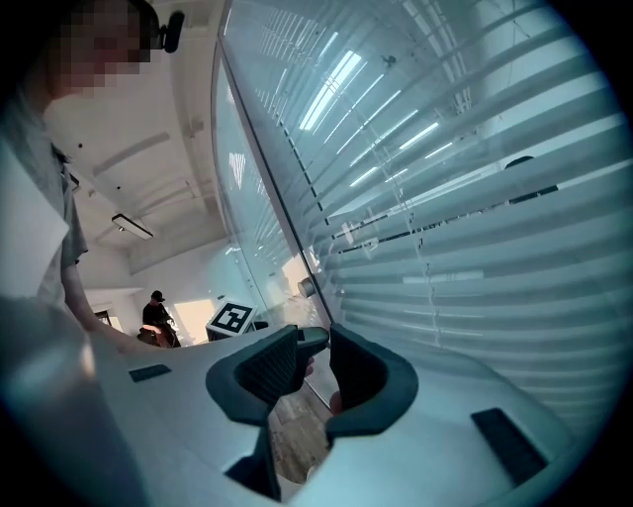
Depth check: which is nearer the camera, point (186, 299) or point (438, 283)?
point (438, 283)

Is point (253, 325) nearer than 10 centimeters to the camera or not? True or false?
false

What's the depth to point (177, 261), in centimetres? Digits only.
312.7

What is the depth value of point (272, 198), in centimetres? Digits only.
25.1

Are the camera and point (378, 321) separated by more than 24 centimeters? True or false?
false

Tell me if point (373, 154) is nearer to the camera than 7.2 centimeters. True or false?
false

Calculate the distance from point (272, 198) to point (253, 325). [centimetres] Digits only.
22.1

